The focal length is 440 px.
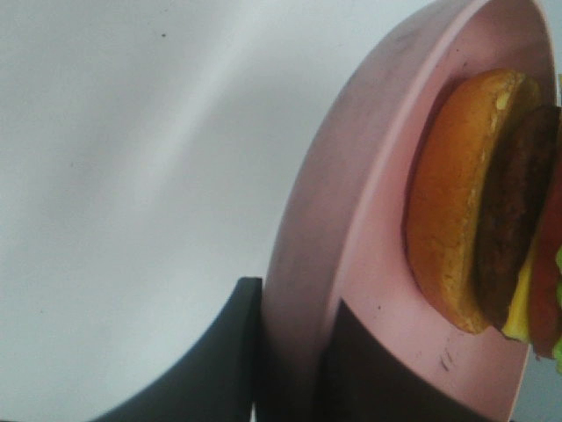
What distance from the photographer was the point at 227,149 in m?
0.290

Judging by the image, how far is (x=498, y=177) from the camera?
0.466 ft

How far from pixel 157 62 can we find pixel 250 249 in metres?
0.142

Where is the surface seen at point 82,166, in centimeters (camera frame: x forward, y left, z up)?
(22.8, 10.3, 1.4)

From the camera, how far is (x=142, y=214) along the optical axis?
25.5cm

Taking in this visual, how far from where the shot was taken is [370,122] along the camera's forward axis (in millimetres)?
83

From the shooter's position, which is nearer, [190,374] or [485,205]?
[190,374]

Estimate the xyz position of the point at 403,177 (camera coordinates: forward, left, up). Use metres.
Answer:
(0.152, -0.043, 0.006)

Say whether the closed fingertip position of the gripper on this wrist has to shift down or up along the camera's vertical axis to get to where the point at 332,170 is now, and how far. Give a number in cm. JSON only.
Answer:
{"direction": "up", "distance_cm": 3.6}

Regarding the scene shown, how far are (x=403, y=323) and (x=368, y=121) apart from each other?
0.102 meters

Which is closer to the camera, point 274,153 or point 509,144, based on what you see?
point 509,144

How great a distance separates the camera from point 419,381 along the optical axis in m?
0.070

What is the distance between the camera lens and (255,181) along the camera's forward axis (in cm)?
31.0

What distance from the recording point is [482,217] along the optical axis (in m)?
0.143

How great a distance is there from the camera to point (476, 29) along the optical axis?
14.3 cm

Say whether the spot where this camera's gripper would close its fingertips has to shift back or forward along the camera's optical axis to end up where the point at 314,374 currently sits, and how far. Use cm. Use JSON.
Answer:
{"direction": "back", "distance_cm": 4.1}

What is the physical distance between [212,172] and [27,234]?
0.110 metres

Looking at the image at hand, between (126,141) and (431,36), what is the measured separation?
0.192 m

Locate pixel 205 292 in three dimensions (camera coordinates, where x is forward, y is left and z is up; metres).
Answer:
(0.295, 0.050, -0.066)

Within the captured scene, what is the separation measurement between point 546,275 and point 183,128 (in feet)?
0.662

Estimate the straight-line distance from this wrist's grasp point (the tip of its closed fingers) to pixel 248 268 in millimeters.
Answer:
201

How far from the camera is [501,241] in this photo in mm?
138

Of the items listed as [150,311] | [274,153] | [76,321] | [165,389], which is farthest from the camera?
[274,153]

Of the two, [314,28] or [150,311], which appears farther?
[314,28]

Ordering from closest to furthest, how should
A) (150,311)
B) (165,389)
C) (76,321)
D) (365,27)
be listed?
(165,389), (76,321), (150,311), (365,27)

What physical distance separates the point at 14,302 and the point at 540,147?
0.234 m

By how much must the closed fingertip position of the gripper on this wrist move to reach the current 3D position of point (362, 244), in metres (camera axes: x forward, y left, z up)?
(0.023, -0.026, 0.015)
